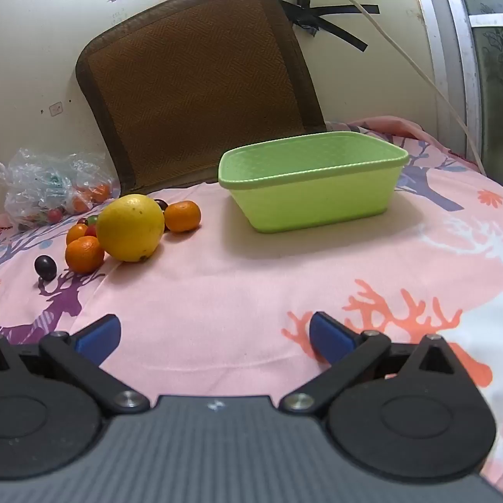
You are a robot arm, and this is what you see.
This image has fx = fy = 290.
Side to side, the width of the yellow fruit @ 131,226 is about 65 mm.
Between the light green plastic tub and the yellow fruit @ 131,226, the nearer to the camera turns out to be the light green plastic tub.
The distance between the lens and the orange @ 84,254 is 264 mm.
